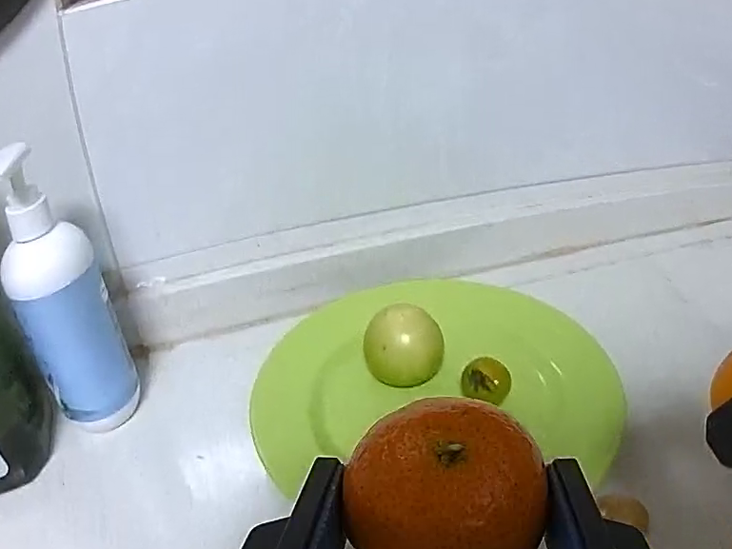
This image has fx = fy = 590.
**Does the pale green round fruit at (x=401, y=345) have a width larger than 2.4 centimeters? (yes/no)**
Yes.

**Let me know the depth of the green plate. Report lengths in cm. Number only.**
35.1

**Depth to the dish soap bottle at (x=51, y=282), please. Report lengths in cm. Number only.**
26.5

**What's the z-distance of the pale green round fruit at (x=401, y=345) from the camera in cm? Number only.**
34.9

